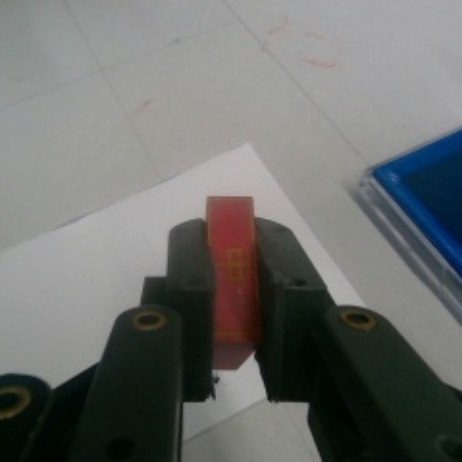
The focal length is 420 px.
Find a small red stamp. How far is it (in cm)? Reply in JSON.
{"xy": [231, 280], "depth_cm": 9.0}
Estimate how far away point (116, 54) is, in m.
0.25
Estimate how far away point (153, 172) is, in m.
0.21
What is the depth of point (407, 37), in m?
0.24
